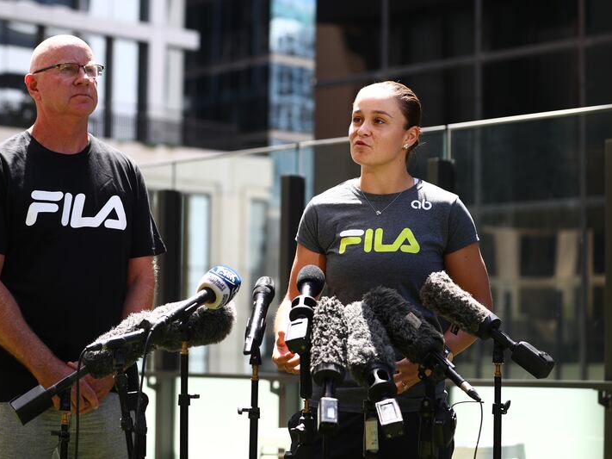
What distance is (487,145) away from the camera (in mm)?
7026

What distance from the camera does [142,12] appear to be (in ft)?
136

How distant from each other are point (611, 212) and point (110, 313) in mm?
2968

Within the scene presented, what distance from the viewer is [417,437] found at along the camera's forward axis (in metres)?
3.59

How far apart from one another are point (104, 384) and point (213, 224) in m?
5.91

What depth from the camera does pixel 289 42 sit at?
49.3m

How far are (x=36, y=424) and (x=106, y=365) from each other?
570 millimetres

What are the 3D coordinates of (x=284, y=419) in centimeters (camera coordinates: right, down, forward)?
(-13, 117, 710)

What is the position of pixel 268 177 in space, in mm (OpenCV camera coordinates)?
(-271, -378, 8450)

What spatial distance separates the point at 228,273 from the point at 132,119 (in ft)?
124

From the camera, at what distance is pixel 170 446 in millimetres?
7997

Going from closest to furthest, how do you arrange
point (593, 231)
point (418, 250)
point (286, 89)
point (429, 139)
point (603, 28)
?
point (418, 250) → point (429, 139) → point (593, 231) → point (603, 28) → point (286, 89)

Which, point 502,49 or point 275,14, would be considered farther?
point 275,14

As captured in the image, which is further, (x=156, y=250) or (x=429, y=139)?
(x=429, y=139)

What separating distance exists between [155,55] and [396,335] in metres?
39.6

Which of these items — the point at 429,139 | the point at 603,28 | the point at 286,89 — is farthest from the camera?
the point at 286,89

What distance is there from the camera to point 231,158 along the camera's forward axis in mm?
8822

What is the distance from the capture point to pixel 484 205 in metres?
9.43

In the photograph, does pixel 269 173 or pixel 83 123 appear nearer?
pixel 83 123

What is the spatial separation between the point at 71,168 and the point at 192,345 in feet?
2.87

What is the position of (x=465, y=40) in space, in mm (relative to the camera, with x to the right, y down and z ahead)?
(2241, -2665, 16279)

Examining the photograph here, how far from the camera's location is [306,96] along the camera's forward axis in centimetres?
4894

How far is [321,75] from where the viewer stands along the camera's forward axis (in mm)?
17379
